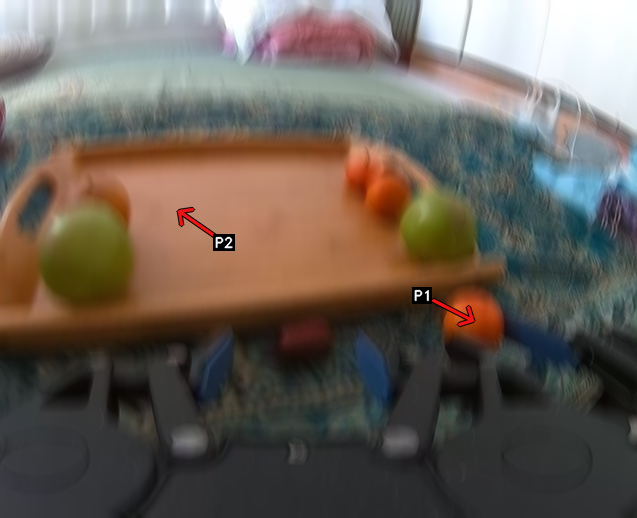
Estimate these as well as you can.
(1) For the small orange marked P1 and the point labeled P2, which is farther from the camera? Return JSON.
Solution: {"answer": "point labeled P2"}
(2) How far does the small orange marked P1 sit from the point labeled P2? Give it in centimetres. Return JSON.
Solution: {"answer_cm": 23.0}
